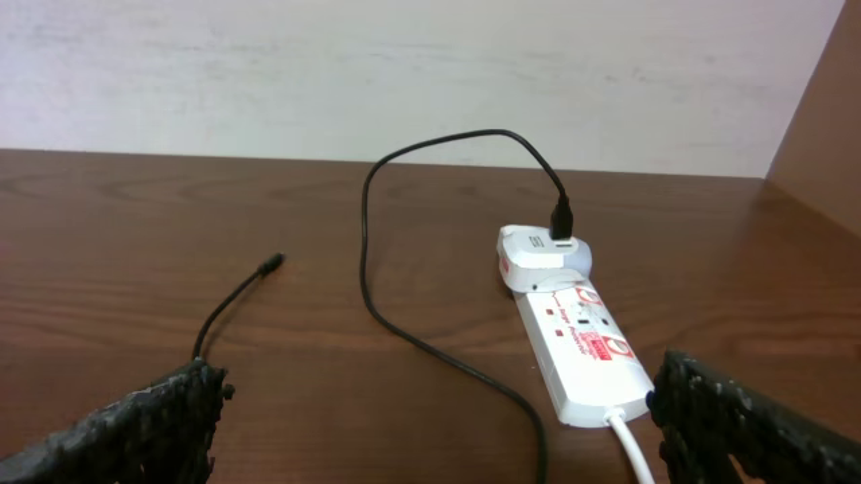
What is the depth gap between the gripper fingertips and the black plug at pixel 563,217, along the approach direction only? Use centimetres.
24.7 cm.
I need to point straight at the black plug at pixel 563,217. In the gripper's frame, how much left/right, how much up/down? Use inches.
Right by 4.1 in, down by 2.1 in.
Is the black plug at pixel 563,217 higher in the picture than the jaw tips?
Yes.
